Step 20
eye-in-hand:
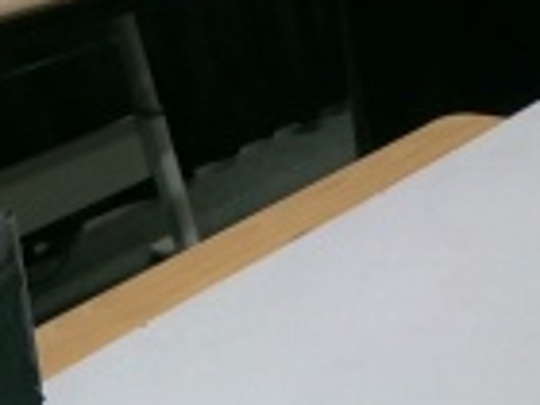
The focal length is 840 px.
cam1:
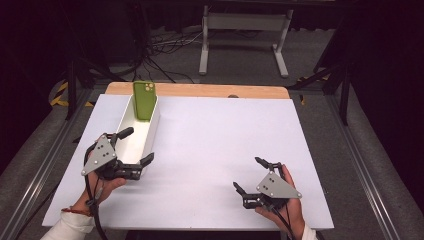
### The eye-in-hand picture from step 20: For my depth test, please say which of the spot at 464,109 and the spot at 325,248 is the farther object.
The spot at 464,109.

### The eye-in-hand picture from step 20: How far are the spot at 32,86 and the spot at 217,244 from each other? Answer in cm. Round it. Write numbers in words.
One hundred sixty-seven centimetres.

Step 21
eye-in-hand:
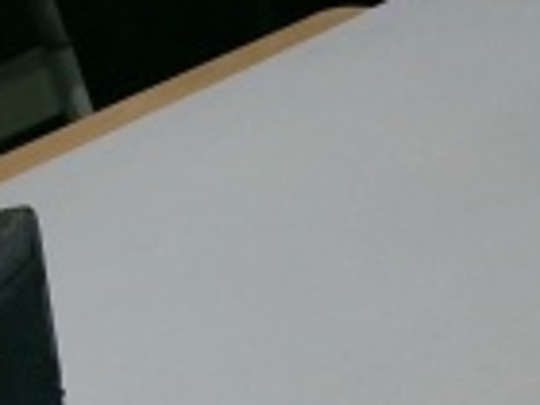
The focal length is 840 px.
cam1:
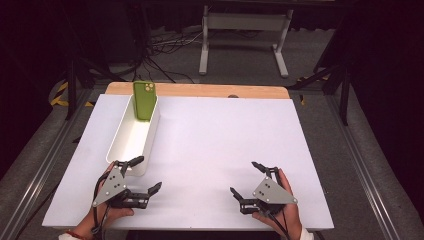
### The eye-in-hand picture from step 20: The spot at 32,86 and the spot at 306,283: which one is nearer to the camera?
The spot at 306,283.

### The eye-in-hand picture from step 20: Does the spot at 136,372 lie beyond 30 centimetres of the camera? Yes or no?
Yes.

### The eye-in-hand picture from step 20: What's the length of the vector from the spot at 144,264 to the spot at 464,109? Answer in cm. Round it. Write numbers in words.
Ninety centimetres.

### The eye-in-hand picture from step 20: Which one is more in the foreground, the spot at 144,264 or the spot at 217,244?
The spot at 217,244.

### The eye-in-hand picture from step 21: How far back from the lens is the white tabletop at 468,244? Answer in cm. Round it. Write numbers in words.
Thirty-two centimetres.

